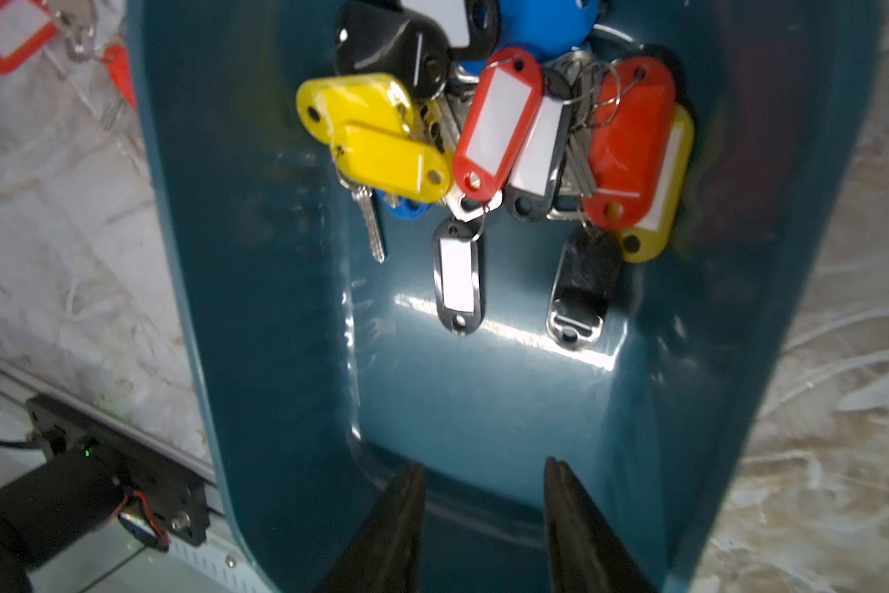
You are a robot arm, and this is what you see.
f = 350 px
Query: In this camera frame, is the red-tagged key at (511, 78) above or below where the gripper is pointing, i.e. should it move up or down?
Result: up
Query: Determine the left-right offset of the red tag at (114, 57) from the fingertips. Give it in centimeters. Positive means right.
Result: -19
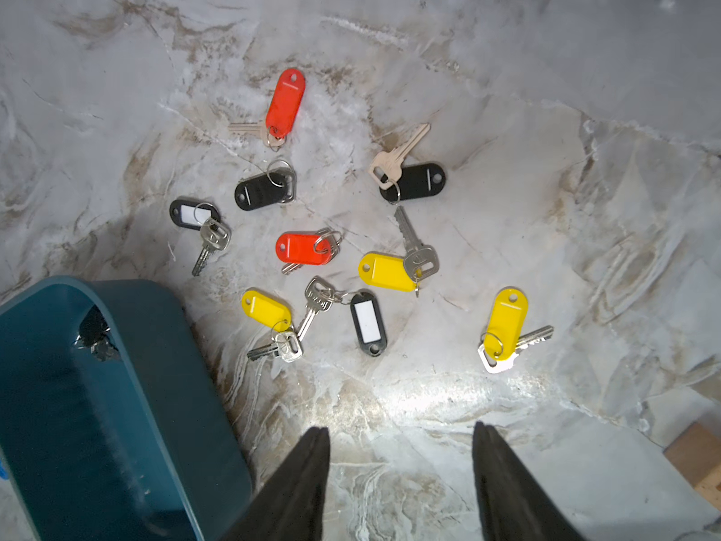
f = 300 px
Query: In this camera frame, is the black tag at (422, 181) above or below where the gripper is pointing, i.e. should it move up or down?
Result: up
Query: Determine the left-right offset of the yellow-tagged key at (262, 309) from the fingertips. Give it in centimeters. Positive means right.
Result: -12
